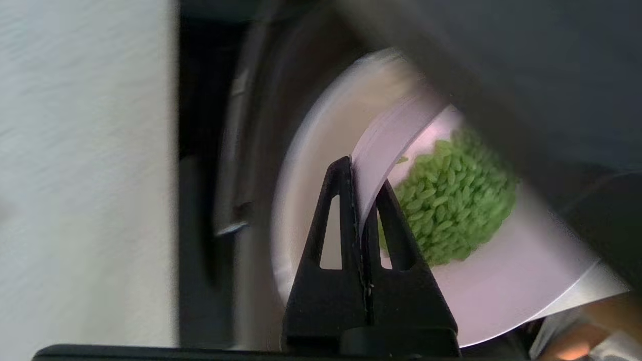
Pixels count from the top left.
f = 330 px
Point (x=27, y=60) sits 26.6 cm from the camera.
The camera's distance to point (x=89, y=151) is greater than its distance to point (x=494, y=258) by 12.7 cm.
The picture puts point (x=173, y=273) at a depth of 34.4 cm.
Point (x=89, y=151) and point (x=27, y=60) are 8.2 cm apart.
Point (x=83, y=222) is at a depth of 30.0 cm.
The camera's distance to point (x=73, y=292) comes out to 30.4 cm.
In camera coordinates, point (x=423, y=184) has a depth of 16.1 cm.
